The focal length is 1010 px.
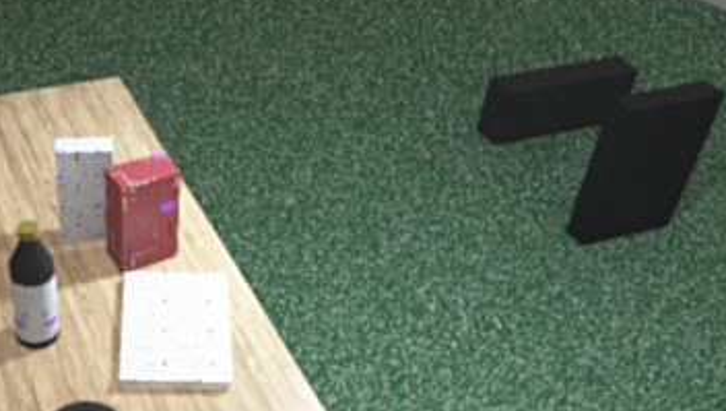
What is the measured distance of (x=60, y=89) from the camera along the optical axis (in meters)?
1.985

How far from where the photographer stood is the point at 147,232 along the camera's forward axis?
5.065ft

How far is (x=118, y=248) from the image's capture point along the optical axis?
1545 millimetres

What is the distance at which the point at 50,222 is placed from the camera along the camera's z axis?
1641mm

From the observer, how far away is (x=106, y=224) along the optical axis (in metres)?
1.561

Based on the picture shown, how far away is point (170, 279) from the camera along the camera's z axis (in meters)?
1.544

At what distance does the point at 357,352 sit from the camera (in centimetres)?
260.2

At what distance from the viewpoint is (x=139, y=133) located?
1894 millimetres

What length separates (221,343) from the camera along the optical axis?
4.749 ft
